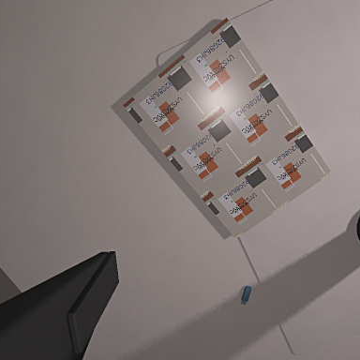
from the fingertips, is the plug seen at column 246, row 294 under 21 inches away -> yep
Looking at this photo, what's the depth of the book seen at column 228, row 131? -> 14.8 inches
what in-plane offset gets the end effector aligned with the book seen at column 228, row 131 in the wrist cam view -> left: 0.3 inches, up: 0.2 inches
